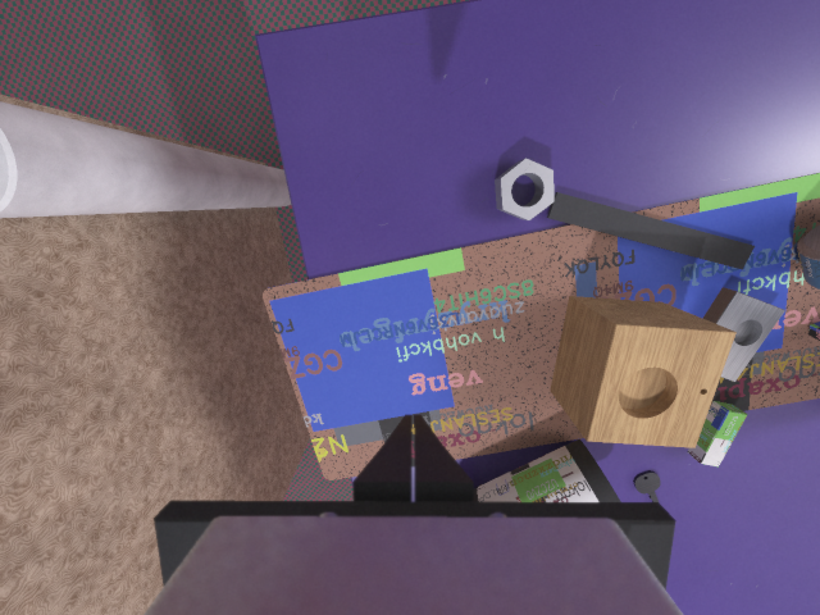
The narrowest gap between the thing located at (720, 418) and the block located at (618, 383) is 7.2cm.
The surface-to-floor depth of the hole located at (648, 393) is 1.2cm.
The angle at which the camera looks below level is 73 deg.
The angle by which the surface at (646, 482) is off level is 1 deg.
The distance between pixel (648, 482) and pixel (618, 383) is 19.4cm.
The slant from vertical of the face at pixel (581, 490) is 47 deg.
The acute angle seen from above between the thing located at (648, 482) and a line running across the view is 63 deg.
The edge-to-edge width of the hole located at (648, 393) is 4.0cm.
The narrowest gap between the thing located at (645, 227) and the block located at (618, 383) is 4.2cm.
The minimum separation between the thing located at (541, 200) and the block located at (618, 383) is 7.9cm.
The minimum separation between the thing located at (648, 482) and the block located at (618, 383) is 9.2cm.
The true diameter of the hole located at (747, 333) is 2.3cm.
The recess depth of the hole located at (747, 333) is 0.8cm.
